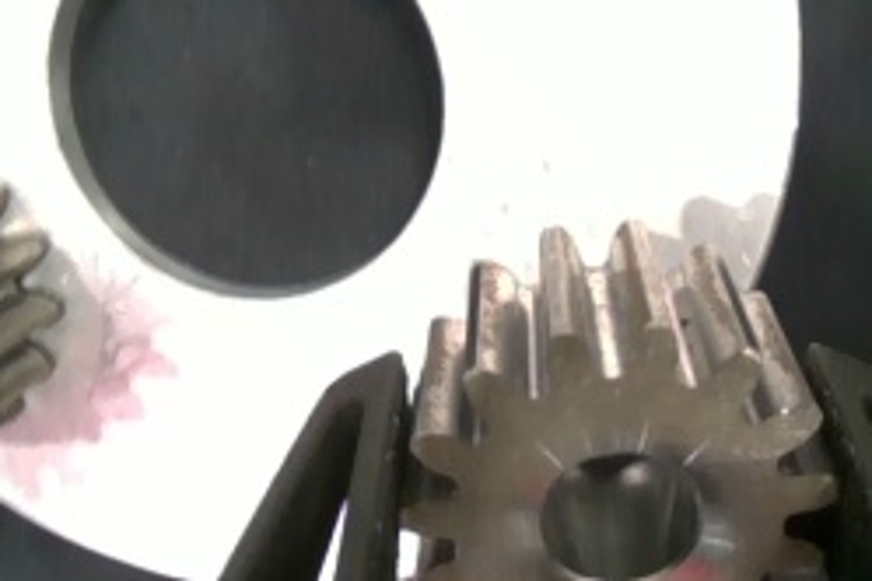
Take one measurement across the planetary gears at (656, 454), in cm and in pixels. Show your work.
Real span: about 3.8 cm
Opposite edges: (413, 437), (821, 467)
Span in the image = sqrt((821 - 413)^2 + (467 - 437)^2) = 409 px
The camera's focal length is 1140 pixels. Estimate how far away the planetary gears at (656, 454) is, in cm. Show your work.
Depth = focal length * real span / span in the image = 1140 * 3.8 / 409 = 10.6 cm
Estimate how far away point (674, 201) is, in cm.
14.4
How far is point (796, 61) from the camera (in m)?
0.137
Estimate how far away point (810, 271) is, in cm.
15.2
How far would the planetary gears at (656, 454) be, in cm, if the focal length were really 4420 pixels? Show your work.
Depth = focal length * real span / span in the image = 4420 * 3.8 / 409 = 41.1 cm
